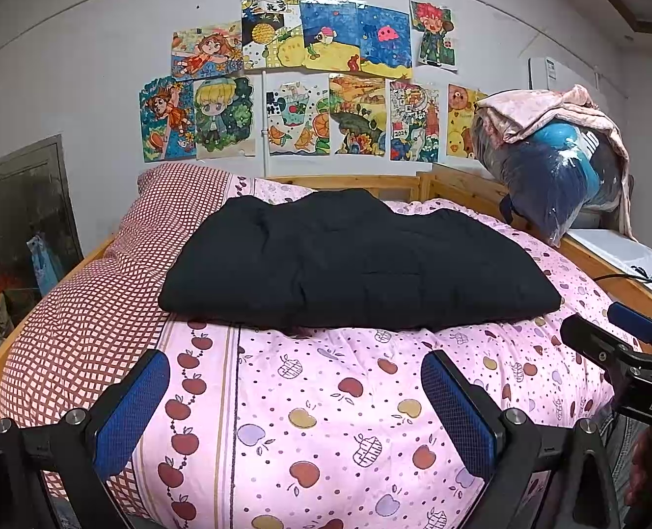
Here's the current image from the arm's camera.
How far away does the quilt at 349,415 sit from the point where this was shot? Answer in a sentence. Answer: The distance between the lens and the quilt at 349,415 is 0.198 metres.
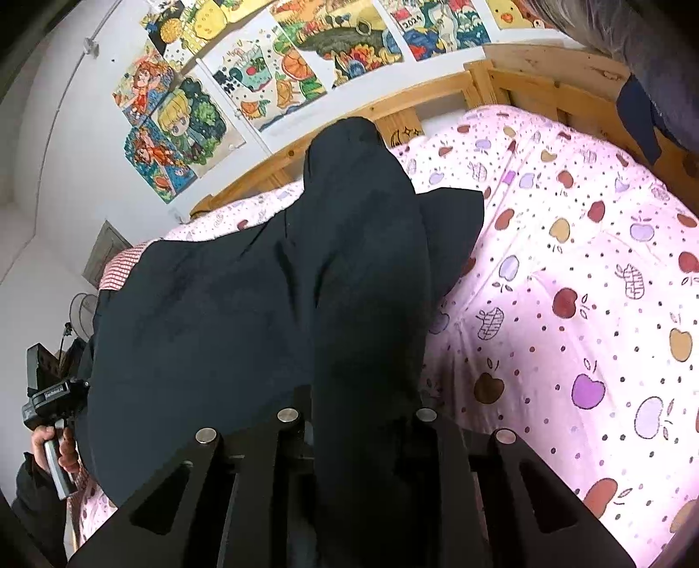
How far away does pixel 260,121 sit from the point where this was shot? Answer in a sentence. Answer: The distance between the lens and pixel 260,121 is 0.702 metres.
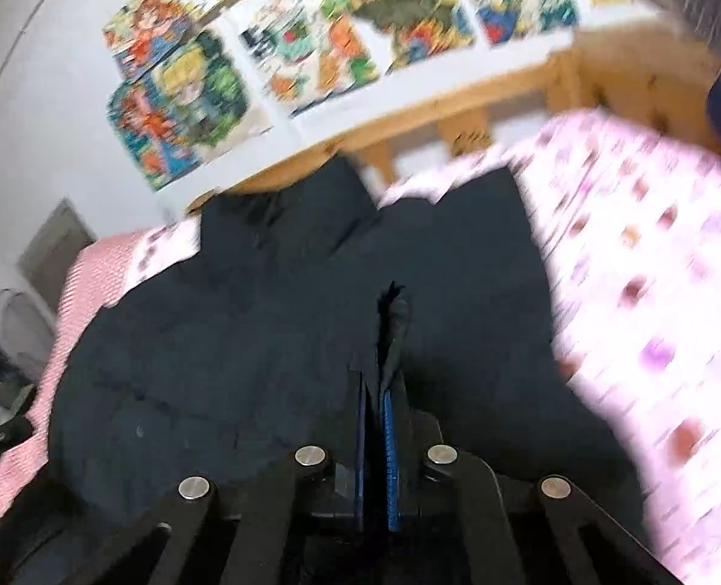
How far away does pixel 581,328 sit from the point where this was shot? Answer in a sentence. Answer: The distance between the lens and pixel 581,328 is 0.214 metres.
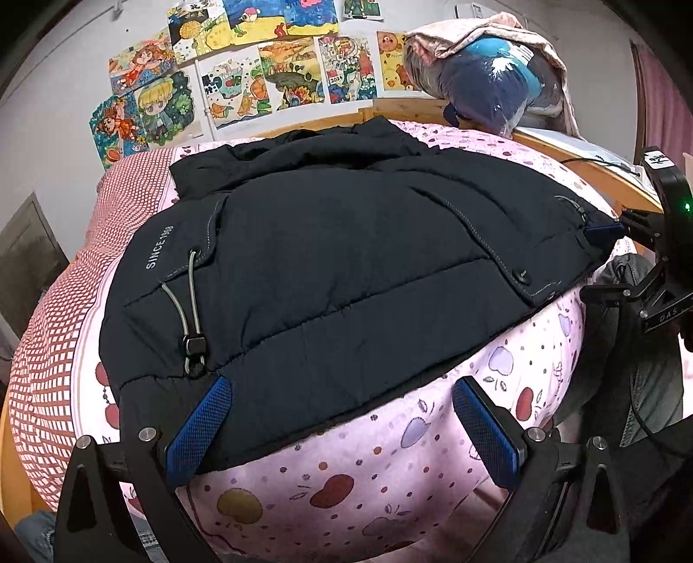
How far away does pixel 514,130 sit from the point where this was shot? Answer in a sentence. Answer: The distance between the lens and pixel 514,130 is 0.499 metres.
